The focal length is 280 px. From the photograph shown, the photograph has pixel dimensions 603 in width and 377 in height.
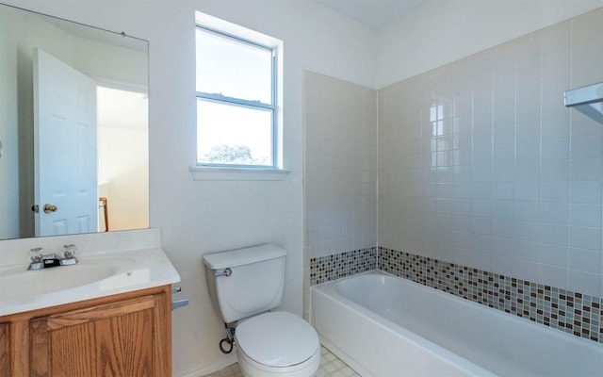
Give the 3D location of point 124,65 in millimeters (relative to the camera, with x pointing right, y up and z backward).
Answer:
(-929, 647, -1480)

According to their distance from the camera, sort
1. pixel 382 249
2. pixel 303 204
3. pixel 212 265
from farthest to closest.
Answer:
pixel 382 249
pixel 303 204
pixel 212 265

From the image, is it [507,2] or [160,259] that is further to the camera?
[507,2]

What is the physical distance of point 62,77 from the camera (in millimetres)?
1355

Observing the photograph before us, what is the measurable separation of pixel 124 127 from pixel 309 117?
1.19m

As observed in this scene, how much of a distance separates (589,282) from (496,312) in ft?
1.63

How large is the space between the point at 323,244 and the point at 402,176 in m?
0.86

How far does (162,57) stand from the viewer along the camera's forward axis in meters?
1.56

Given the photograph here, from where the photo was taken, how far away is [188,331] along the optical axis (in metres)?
1.66

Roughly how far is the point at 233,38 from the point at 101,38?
770 mm

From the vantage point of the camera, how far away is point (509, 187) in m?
1.70

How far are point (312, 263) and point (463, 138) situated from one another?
4.55ft

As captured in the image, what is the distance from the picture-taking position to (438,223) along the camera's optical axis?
2080 mm

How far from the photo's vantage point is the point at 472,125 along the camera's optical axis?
1862 millimetres

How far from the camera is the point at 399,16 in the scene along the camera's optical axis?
7.55 feet

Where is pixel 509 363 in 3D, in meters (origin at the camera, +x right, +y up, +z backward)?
(1.19, -1.00, -1.61)

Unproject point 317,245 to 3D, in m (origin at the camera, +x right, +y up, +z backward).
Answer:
(0.13, -0.44, -2.17)

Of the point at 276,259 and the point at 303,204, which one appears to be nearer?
the point at 276,259

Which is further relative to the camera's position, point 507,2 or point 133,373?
point 507,2

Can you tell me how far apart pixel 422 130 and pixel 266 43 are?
4.36 ft

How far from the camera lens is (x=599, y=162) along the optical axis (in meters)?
1.38

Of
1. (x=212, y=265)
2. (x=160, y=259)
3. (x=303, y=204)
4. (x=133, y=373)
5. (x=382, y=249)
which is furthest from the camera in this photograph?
(x=382, y=249)

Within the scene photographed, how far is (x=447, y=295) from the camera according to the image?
1.98m
